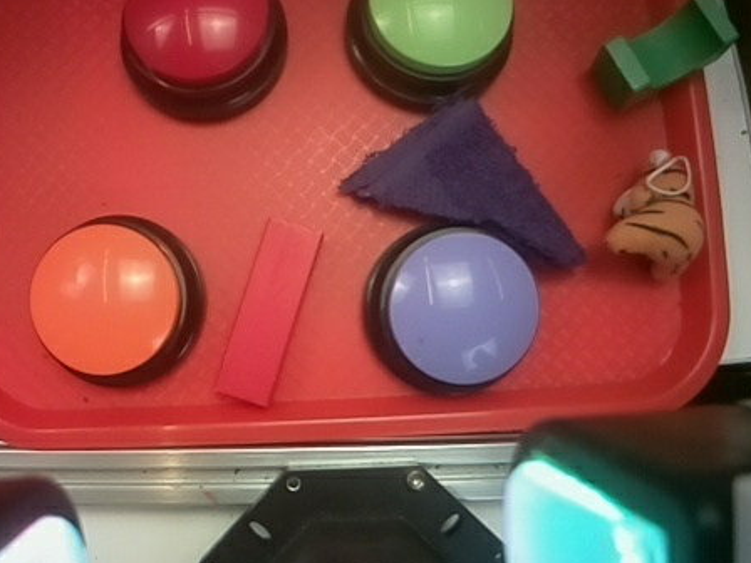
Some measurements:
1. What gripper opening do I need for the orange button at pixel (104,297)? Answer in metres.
Close to 0.073 metres.
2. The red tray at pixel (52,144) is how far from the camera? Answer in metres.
Somewhere near 0.292 metres.
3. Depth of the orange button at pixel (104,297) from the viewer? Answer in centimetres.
26.0 centimetres from the camera.
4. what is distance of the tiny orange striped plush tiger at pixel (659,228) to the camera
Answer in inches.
Looks like 9.9 inches.
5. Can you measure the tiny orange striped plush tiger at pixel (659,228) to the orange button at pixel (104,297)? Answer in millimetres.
I'd say 262 millimetres.
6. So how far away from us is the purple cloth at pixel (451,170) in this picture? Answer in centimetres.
The depth is 27.7 centimetres.
